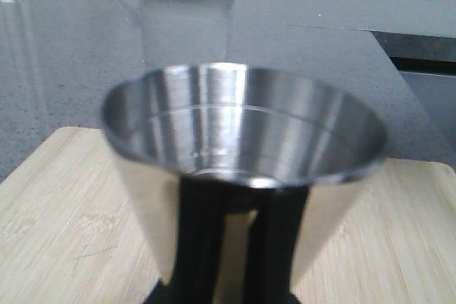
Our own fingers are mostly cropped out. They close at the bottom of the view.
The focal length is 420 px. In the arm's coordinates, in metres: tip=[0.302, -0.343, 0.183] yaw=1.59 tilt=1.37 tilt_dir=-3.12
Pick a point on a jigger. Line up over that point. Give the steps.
Jigger: at (243, 160)
Going straight down, the gripper lands at: (220, 294)
Offset right in the image ≈ 0.005 m
Offset up in the image ≈ 0.003 m
Image right, in the arm's axes = (cos(yaw), sin(yaw)) = (cos(1.59), sin(1.59)) = (-0.019, 1.000)
Image up, in the arm's axes = (-sin(yaw), cos(yaw)) = (-1.000, -0.019)
Move = offset right × image right + offset up × image up = 0.005 × (-0.019, 1.000) + 0.003 × (-1.000, -0.019) = (-0.003, 0.005) m
New position = tip + move = (0.302, -0.343) + (-0.003, 0.005) = (0.299, -0.338) m
Length of the move = √((-0.003)² + 0.005²) = 0.006 m
Lined up before moving (within 0.02 m)? 0.006 < 0.02, so yes
